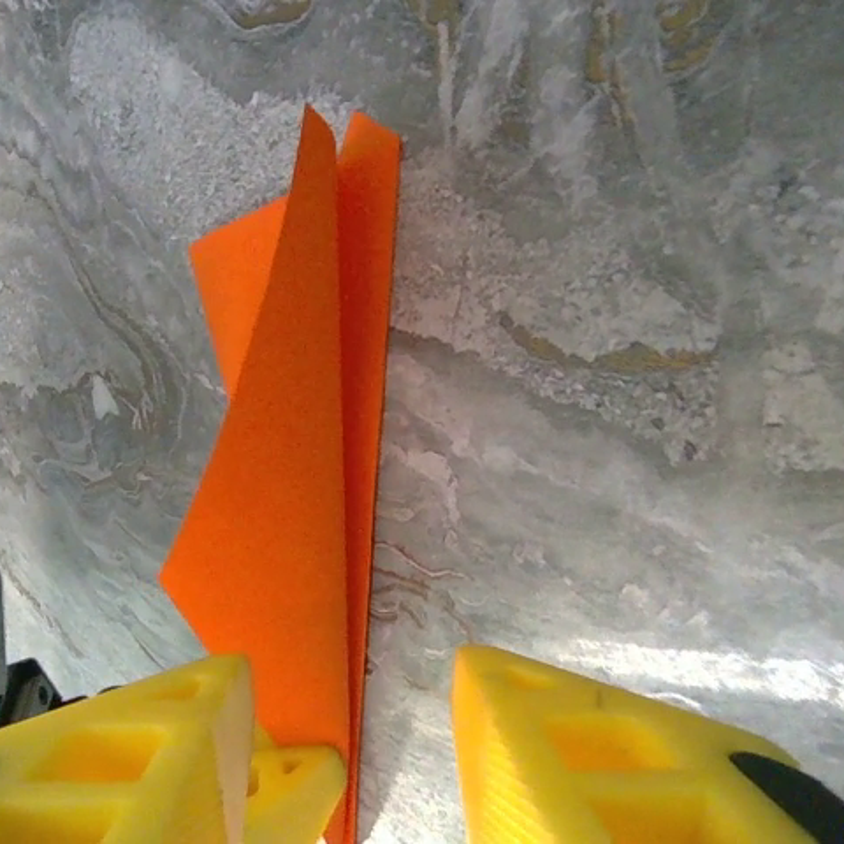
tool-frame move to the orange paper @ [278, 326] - left by 14 millimeters, up by 30 millimeters, forward by 66 millimeters
